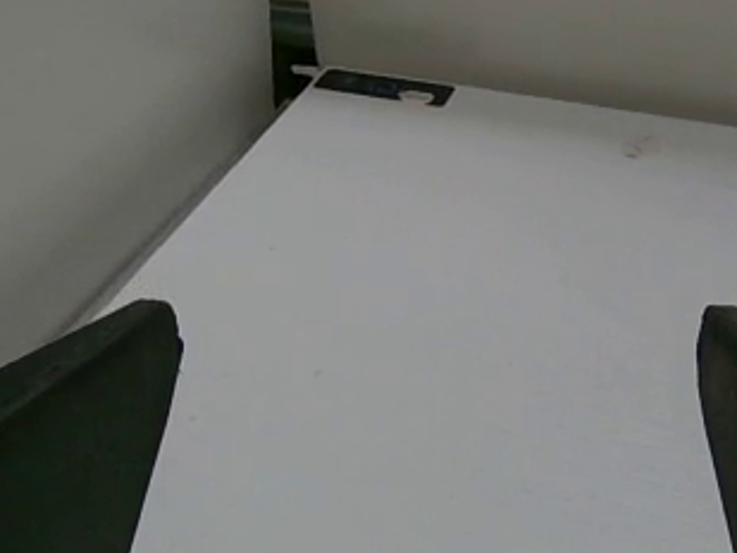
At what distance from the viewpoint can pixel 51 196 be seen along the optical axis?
0.57m

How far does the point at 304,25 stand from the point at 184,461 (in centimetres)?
43.6

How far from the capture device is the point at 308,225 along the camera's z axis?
1.995 feet

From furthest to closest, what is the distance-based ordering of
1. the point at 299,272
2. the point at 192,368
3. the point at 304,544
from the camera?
the point at 299,272, the point at 192,368, the point at 304,544

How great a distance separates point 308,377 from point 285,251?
0.367 feet

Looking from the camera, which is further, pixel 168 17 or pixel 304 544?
pixel 168 17

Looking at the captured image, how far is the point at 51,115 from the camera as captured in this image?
55.3 cm

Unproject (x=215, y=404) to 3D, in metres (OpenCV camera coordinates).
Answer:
(-0.077, 0.065, 0.495)

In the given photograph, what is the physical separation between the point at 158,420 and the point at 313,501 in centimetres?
30.4

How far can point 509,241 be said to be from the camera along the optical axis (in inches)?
22.84

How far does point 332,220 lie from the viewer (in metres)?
0.61

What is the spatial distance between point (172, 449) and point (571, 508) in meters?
0.19

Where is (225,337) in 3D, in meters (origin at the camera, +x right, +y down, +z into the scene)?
(-0.078, 0.033, 0.532)

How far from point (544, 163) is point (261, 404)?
0.904 feet

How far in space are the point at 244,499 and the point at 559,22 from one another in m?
0.43

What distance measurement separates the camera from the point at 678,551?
1.327 feet

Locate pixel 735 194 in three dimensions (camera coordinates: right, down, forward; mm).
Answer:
(246, -55, 603)

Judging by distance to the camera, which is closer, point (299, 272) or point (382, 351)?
point (382, 351)

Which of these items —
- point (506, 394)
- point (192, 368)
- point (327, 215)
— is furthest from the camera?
point (327, 215)

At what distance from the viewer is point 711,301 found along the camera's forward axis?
0.53 metres

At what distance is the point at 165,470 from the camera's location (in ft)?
1.52

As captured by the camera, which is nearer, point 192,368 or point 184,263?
point 192,368

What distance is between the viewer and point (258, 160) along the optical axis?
0.67 meters
